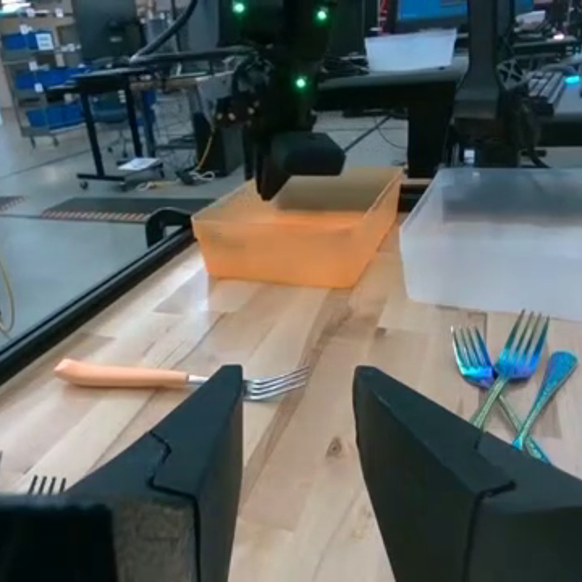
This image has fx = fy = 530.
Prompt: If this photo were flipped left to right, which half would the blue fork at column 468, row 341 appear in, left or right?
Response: left

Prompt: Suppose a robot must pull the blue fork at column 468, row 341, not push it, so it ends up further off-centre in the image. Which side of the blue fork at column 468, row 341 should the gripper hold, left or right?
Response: right

